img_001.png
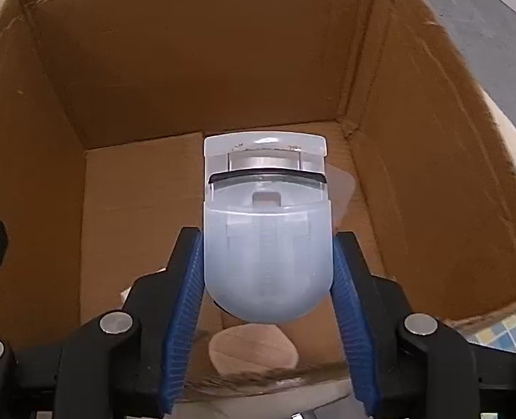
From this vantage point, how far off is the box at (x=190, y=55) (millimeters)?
353 mm
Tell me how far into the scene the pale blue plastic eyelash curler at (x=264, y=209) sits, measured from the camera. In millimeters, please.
118 mm
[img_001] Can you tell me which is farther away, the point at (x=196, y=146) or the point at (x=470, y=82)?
the point at (x=196, y=146)
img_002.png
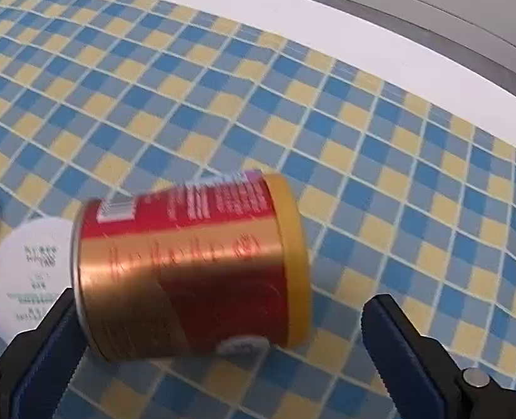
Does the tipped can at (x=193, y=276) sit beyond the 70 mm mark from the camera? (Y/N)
Y
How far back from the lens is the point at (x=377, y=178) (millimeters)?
173 mm
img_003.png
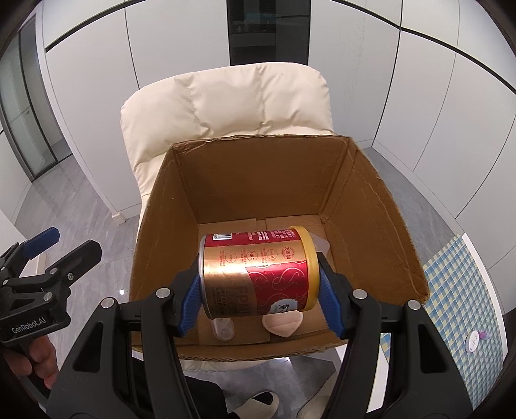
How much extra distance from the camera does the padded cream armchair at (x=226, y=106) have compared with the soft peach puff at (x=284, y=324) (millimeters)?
129 mm
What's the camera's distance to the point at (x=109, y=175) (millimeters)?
764 mm
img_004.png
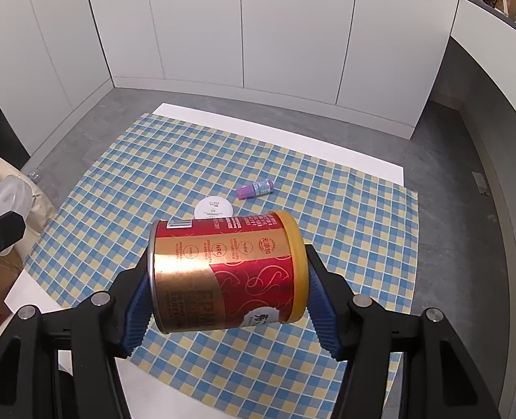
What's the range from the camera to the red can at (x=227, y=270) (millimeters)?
98 mm
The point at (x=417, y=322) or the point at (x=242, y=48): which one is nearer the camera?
the point at (x=417, y=322)
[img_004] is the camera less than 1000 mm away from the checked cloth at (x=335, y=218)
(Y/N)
Y
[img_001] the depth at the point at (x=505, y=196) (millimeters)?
200 mm
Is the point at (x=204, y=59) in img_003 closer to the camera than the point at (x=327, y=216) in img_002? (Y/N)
N
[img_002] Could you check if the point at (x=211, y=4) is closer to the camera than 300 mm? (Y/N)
Y
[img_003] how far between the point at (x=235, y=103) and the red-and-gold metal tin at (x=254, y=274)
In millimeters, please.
425 mm
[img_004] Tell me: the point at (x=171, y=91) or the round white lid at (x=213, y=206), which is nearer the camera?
the round white lid at (x=213, y=206)
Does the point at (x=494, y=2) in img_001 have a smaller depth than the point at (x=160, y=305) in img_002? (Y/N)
N
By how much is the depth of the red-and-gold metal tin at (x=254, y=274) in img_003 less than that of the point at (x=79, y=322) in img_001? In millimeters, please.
270 mm
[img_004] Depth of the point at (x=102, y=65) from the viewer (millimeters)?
1246 mm
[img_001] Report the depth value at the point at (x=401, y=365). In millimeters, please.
76 mm
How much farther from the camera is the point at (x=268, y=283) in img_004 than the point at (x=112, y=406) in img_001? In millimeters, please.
34 mm
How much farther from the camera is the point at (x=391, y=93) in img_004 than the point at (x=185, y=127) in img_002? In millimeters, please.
862 mm
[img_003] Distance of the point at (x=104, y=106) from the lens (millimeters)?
539 mm
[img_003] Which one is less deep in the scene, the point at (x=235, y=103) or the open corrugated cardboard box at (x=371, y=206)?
the open corrugated cardboard box at (x=371, y=206)
